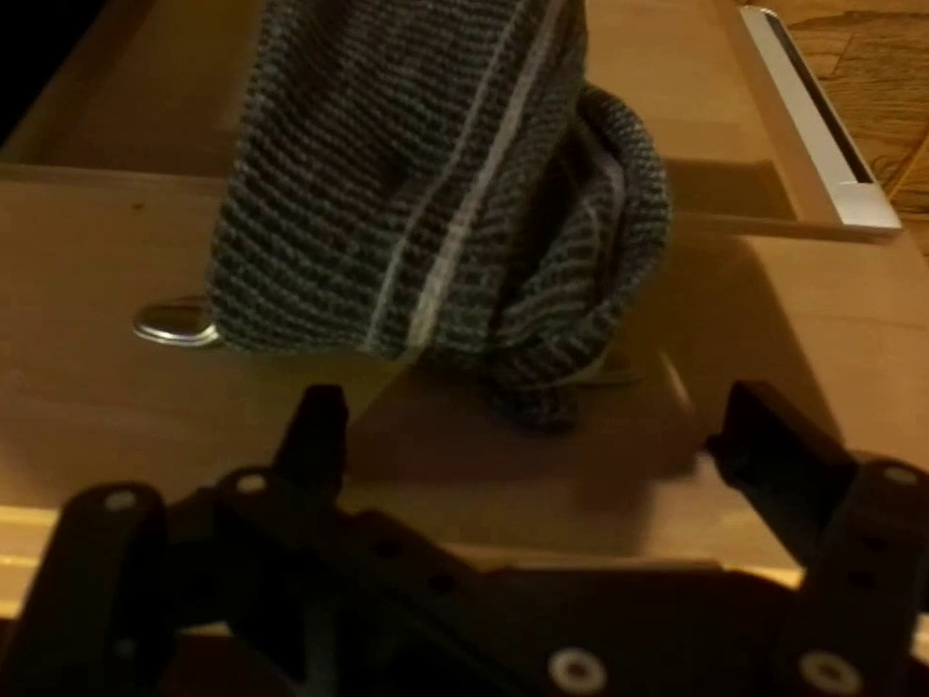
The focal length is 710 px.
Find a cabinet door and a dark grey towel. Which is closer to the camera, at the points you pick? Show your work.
Cabinet door: pixel (678, 77), depth ≈ 36.5 cm
Dark grey towel: pixel (407, 195), depth ≈ 16.1 cm
Comparison: 16.1 < 36.5
Closer: dark grey towel
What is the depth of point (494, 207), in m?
0.153
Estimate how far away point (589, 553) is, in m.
0.148
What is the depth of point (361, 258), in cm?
15.3
